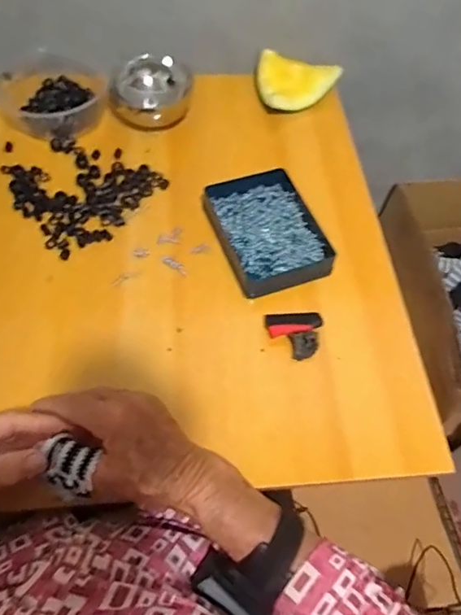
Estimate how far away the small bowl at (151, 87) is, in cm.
65.1
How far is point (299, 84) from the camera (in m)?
0.680
